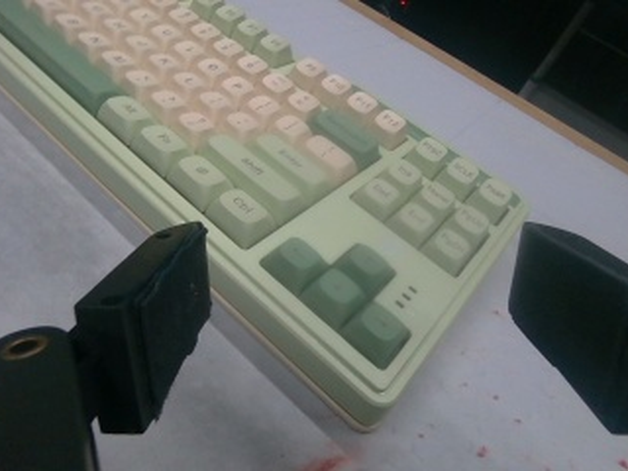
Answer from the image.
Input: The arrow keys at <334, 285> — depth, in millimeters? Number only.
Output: 150
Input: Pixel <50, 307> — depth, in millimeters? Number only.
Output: 146
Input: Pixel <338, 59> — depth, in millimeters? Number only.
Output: 350
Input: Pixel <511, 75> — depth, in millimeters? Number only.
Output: 1483
